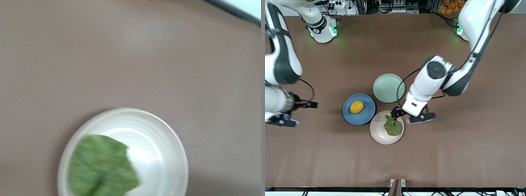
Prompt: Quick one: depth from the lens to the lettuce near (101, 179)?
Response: 34 cm

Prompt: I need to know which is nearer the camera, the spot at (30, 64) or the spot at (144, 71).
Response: the spot at (30, 64)

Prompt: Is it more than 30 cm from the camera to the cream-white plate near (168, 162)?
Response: yep

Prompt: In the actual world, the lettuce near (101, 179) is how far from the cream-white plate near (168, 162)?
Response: 11 cm

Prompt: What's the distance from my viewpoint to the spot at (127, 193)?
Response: 38 cm

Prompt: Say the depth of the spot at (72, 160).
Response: 34 cm

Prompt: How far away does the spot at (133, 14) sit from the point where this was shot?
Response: 41 cm

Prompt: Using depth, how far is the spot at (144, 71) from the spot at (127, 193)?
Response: 19 cm

